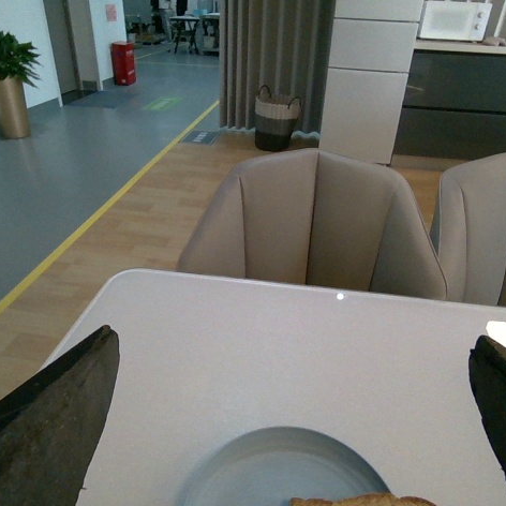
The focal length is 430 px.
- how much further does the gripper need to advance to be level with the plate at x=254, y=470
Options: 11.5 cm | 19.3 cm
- 19.3 cm
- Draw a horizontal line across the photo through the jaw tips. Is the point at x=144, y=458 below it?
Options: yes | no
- yes
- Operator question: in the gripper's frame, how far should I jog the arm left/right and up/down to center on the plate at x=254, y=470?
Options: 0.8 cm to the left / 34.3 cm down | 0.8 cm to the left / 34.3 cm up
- 0.8 cm to the left / 34.3 cm down
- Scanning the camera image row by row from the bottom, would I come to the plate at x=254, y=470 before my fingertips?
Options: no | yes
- yes
